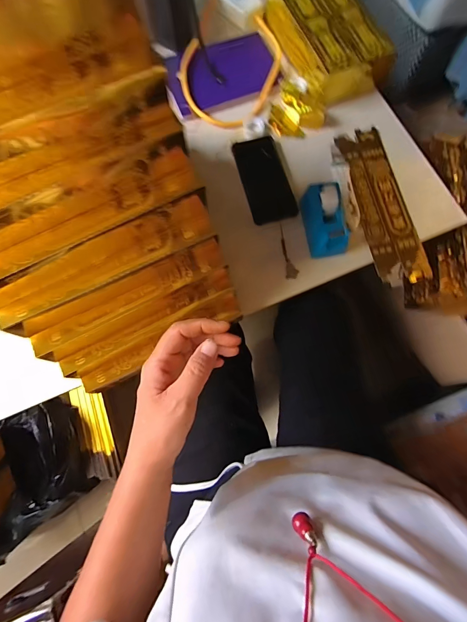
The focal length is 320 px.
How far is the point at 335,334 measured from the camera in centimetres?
58.3

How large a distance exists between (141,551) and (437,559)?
9.53 inches

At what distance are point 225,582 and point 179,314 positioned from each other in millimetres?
276

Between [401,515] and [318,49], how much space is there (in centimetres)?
68.5

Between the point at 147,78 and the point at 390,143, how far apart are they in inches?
21.42

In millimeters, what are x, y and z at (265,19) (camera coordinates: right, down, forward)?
(66, -599, 661)

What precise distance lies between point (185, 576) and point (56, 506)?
69.9 cm

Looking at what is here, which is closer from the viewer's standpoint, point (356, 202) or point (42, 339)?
point (42, 339)

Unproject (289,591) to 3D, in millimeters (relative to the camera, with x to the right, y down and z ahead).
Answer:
(36, 178, 204)

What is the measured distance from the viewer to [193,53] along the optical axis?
23.67 inches

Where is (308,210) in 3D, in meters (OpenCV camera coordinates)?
(0.120, -0.160, 0.513)

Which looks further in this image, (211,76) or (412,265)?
(211,76)

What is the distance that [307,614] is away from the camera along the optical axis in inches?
7.34

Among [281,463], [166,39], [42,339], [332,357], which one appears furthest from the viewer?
[166,39]

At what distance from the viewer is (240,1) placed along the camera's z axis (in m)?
0.656

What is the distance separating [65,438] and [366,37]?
990 millimetres

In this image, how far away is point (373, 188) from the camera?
55.8cm

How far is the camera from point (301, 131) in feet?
1.942

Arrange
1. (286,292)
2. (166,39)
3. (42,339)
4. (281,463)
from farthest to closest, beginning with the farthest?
1. (166,39)
2. (286,292)
3. (281,463)
4. (42,339)

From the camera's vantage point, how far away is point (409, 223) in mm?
539

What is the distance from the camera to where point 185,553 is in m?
0.266

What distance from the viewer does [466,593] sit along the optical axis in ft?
0.637

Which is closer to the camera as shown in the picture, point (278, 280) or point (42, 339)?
point (42, 339)
